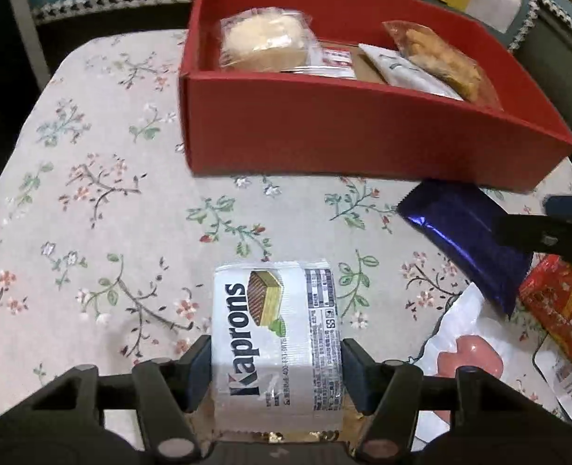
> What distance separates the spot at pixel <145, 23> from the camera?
31.0 cm
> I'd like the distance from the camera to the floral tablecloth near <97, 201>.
18.5 cm
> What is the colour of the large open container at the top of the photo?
It is red.
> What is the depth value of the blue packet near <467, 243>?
20.0 cm
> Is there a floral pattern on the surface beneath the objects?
Yes, there is.
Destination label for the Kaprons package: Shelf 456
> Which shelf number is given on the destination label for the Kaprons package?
The destination label gives shelf number 456.
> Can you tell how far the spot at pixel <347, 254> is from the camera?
19.5 cm
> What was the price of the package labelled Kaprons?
The photo cannot show its price.
